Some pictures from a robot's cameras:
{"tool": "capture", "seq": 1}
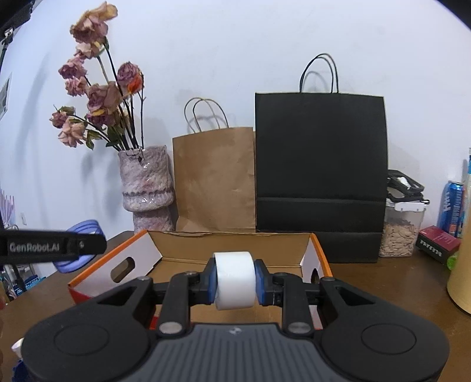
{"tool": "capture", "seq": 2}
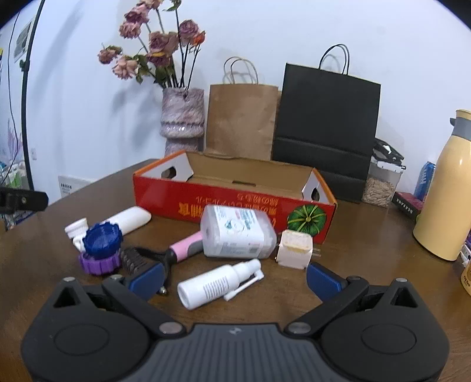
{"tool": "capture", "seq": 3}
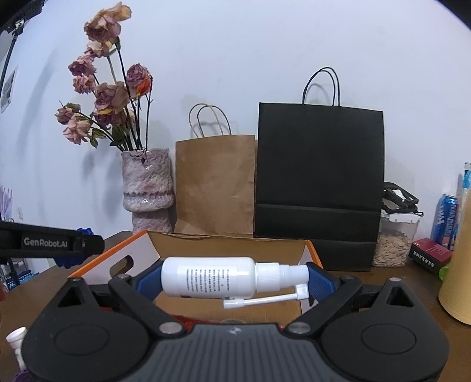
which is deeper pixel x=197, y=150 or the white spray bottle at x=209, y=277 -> pixel x=197, y=150
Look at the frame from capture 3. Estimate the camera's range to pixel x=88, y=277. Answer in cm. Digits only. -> 25.5
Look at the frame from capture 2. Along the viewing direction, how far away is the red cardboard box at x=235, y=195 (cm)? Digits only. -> 31.9
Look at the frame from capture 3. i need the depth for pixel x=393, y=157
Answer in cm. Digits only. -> 43.0
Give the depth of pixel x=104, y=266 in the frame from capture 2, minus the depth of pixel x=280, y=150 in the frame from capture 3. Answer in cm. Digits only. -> -18.8
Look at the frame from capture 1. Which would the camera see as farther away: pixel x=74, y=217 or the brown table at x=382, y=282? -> pixel x=74, y=217
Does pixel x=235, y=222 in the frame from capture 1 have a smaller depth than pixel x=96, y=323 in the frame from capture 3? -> no
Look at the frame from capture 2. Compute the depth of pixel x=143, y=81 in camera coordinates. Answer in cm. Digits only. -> 65.1
